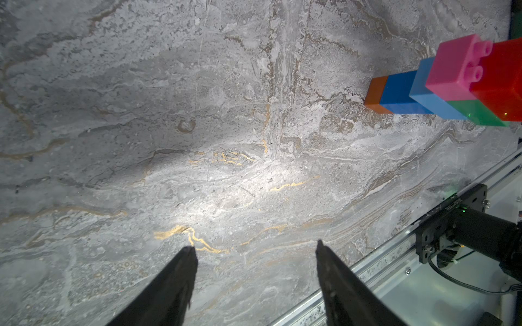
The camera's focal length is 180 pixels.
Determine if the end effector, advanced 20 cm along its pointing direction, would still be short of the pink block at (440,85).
no

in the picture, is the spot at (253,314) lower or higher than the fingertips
lower

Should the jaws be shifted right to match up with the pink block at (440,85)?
yes

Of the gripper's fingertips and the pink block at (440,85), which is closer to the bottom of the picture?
the gripper's fingertips

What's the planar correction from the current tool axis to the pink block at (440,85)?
13.5 cm to the right, 7.0 cm up

